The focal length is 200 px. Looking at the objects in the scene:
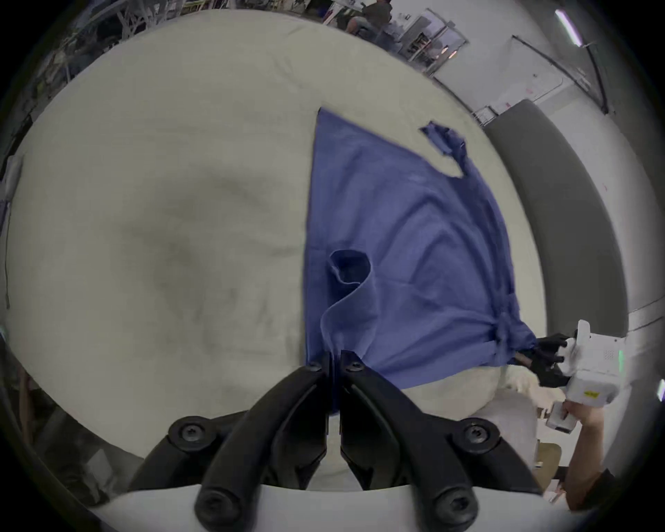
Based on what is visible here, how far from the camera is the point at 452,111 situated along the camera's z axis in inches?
24.75
